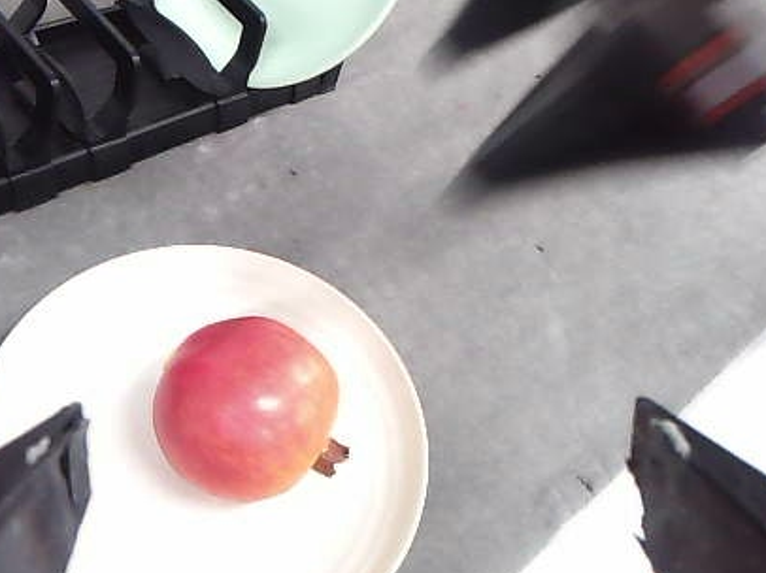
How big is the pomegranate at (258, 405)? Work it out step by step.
True size ≈ 7.7 cm
Endpoints: (156, 426), (335, 391)
Size in pixels = sqrt((335 - 156)^2 + (426 - 391)^2) = 182 px
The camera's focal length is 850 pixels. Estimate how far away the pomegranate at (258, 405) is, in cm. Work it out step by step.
Distance = focal length * true size / size in pixels = 850 * 7.7 / 182 = 36.0 cm
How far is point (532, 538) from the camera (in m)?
0.429
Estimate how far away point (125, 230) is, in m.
0.481
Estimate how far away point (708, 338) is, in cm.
55.2
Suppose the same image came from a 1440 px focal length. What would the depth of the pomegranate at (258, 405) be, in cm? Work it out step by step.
Distance = focal length * true size / size in pixels = 1440 * 7.7 / 182 = 60.9 cm
